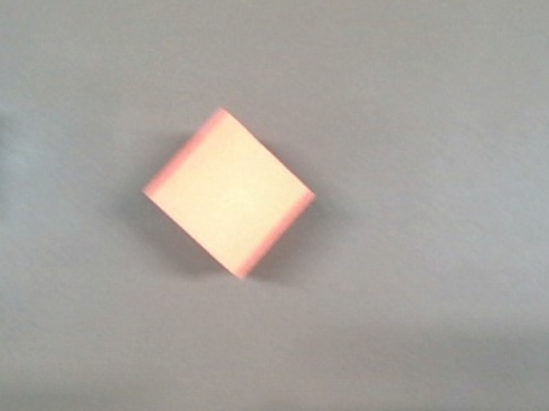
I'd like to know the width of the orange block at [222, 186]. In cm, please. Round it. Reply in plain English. In reality, the orange block at [222, 186] is 7cm wide.
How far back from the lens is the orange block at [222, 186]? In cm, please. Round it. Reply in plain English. Seen from the camera, the orange block at [222, 186] lies at a depth of 31cm.
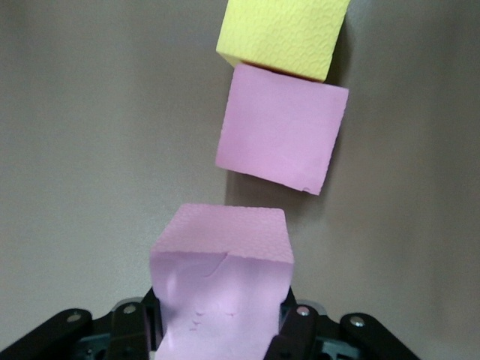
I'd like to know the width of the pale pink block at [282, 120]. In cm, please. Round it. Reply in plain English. In reality, the pale pink block at [282, 120] is 6cm wide.
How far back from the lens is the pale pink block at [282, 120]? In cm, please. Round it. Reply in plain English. Seen from the camera, the pale pink block at [282, 120] lies at a depth of 16cm.
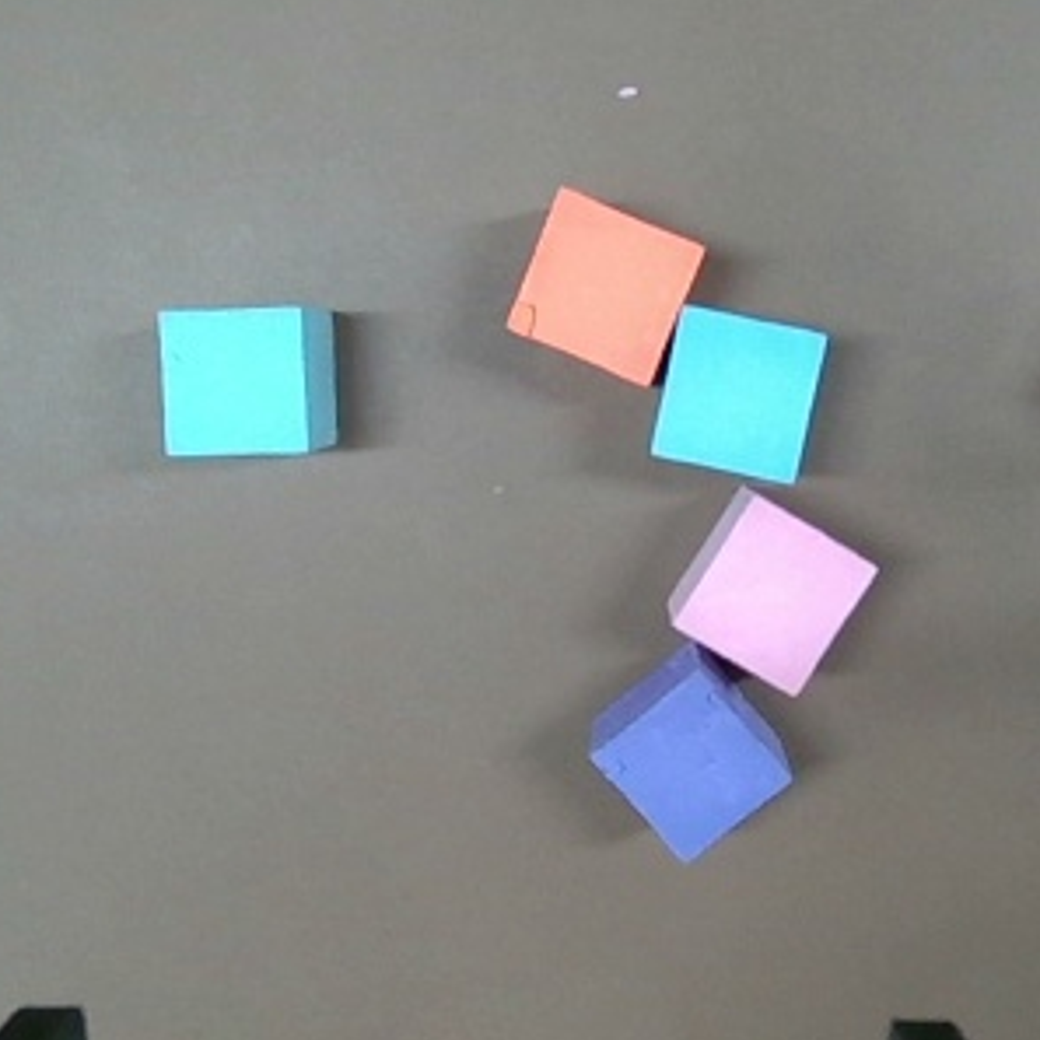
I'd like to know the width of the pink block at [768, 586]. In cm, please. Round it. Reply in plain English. In reality, the pink block at [768, 586] is 6cm wide.
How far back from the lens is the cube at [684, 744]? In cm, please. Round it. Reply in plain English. Seen from the camera, the cube at [684, 744] lies at a depth of 57cm.
